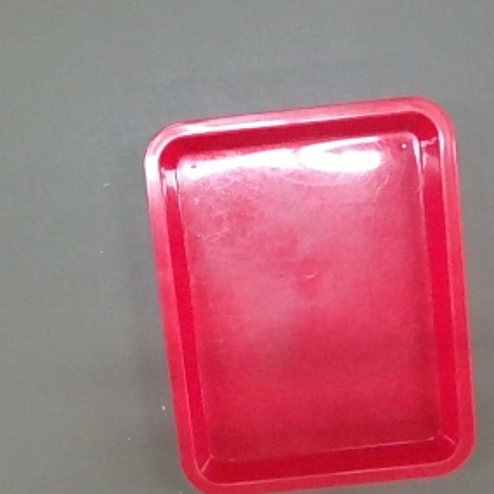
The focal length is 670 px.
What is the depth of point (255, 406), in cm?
62.1
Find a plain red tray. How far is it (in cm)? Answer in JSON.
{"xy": [312, 304], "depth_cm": 61.0}
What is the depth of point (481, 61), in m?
0.584
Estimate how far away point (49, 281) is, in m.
0.613
